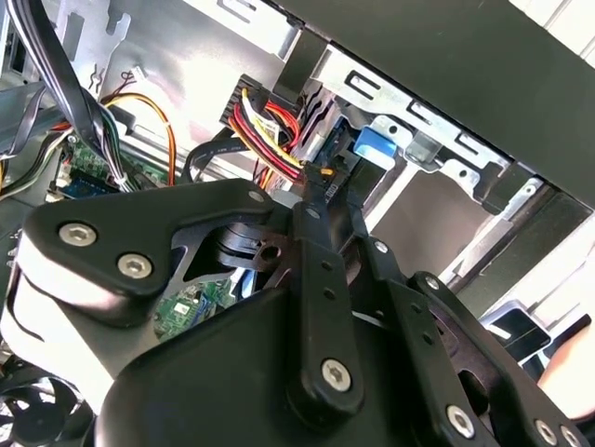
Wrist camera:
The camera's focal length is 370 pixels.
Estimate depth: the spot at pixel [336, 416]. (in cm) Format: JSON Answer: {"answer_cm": 6.0}
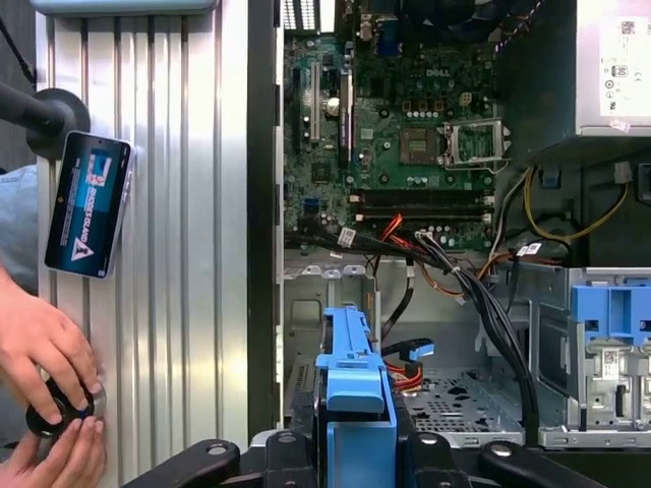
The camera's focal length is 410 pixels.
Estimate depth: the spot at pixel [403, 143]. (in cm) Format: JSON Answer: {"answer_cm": 45.7}
